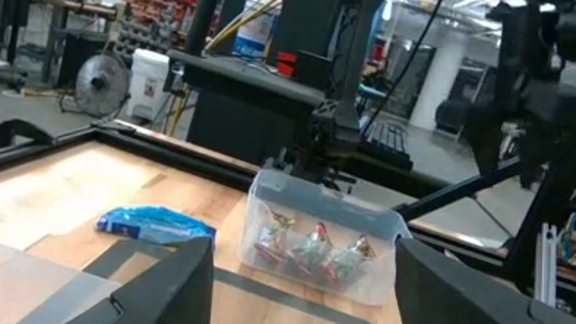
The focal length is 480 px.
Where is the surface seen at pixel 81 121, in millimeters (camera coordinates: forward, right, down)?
(2984, -1336, -258)

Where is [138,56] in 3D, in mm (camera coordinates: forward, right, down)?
(3491, -1121, -788)

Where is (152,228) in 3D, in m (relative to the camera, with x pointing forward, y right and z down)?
(0.533, -0.155, 0.076)

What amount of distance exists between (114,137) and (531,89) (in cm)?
64.8

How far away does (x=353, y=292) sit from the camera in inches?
22.39

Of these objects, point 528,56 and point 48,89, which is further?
point 48,89

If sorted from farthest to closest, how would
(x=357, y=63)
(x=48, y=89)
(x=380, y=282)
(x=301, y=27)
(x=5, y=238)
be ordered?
1. (x=48, y=89)
2. (x=301, y=27)
3. (x=357, y=63)
4. (x=380, y=282)
5. (x=5, y=238)

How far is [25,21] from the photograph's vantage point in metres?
3.703

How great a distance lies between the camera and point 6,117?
272.4 cm

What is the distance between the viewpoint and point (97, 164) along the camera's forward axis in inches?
27.57

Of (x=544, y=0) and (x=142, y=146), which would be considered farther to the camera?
(x=142, y=146)

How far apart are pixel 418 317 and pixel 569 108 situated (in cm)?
54.7

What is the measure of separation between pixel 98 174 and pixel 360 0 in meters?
0.453

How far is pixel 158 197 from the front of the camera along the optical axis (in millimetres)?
656

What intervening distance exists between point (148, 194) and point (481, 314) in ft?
2.048

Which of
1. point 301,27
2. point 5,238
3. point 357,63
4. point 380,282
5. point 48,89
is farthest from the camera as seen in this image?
point 48,89

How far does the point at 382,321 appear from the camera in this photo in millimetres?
528

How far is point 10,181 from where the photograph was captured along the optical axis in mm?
578

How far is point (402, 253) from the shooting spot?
0.103 metres

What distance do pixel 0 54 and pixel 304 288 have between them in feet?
13.421

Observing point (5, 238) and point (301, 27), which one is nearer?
point (5, 238)

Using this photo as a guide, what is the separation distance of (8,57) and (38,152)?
11.940ft

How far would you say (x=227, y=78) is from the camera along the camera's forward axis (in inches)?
53.01
